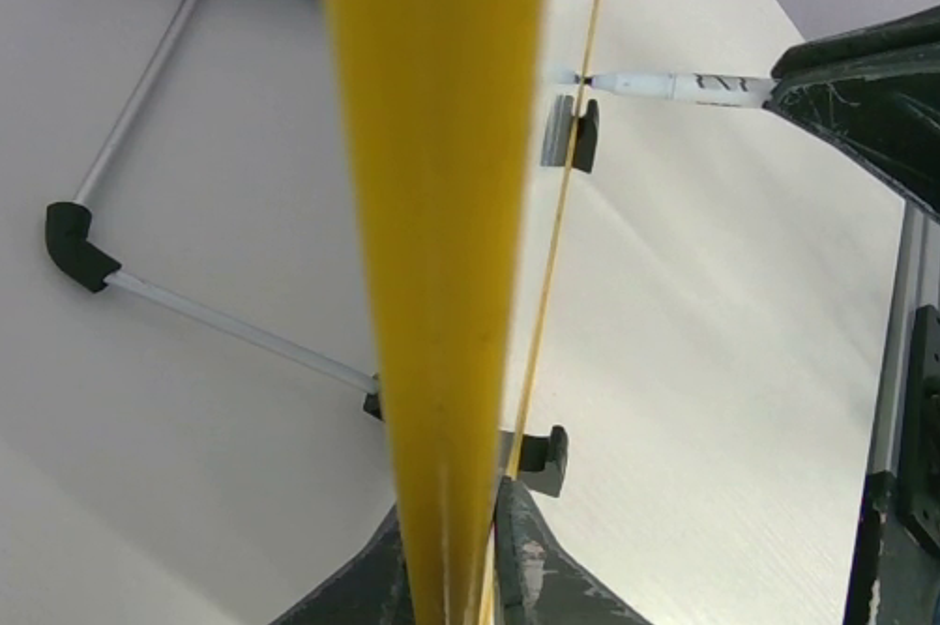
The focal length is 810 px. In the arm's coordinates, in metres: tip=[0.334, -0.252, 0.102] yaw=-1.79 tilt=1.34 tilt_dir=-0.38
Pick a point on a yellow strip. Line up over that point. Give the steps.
Yellow strip: pixel (435, 8)
Spot straight below the gripper: (266, 578)
Gap right in the picture: about -0.066 m (measured parallel to the ground, though from here the point appears right of the landing spot)
Gap up in the picture: about -0.009 m (measured parallel to the ground, though from here the point appears above the landing spot)
Picture right, in the arm's axes = (cos(yaw), sin(yaw)) = (cos(-1.79), sin(-1.79)) = (-0.217, -0.976)
Picture up, in the arm's axes = (-sin(yaw), cos(yaw)) = (0.976, -0.217)
Move = gap right * picture right + gap up * picture up = -0.066 * (-0.217, -0.976) + (-0.009) * (0.976, -0.217) = (0.006, 0.066) m
New position = tip + move = (0.334, -0.252) + (0.006, 0.066) = (0.340, -0.186) m
Length of the move = sqrt(0.006^2 + 0.066^2) = 0.066 m
Already lined up (within 0.02 m)? 0.066 >= 0.02, so no
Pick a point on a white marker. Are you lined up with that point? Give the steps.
White marker: pixel (690, 88)
Spot straight below the gripper: (266, 578)
Gap right in the picture: about 0.107 m
Gap up in the picture: about 0.169 m
Picture right, in the arm's axes = (cos(yaw), sin(yaw)) = (cos(-1.79), sin(-1.79)) = (-0.217, -0.976)
Picture up, in the arm's axes = (-sin(yaw), cos(yaw)) = (0.976, -0.217)
Move = gap right * picture right + gap up * picture up = 0.107 * (-0.217, -0.976) + 0.169 * (0.976, -0.217) = (0.142, -0.141) m
New position = tip + move = (0.334, -0.252) + (0.142, -0.141) = (0.476, -0.393) m
Length of the move = sqrt(0.142^2 + (-0.141)^2) = 0.200 m
Lined up (within 0.02 m)? 0.200 >= 0.02, so no
